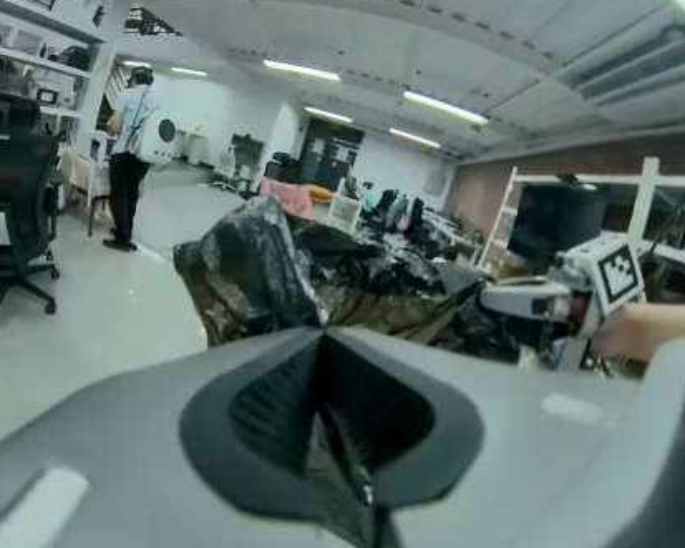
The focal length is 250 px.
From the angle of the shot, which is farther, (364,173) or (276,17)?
(364,173)

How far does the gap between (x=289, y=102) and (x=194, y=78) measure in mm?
2202

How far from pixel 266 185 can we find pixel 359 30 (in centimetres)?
222.8

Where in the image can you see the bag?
[297,273]

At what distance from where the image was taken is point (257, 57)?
10.635ft

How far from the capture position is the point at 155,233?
2237mm

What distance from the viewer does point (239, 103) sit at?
3.83 meters

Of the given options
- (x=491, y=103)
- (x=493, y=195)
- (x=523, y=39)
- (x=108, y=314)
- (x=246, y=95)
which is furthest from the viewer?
(x=493, y=195)

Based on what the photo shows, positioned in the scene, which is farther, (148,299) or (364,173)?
(364,173)

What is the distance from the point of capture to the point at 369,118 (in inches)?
165.56

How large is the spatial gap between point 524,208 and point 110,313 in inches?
143.12

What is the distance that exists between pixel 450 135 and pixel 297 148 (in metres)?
3.18

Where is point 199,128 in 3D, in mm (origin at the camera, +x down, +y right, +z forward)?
(-2887, -2968, 4065)

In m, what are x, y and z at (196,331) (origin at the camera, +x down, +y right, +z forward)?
(0.400, -0.903, 1.465)

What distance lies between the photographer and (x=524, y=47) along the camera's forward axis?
4.750ft

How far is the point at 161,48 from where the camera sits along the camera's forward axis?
3007 millimetres

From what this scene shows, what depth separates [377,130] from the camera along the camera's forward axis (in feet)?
14.38

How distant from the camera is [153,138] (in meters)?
1.33
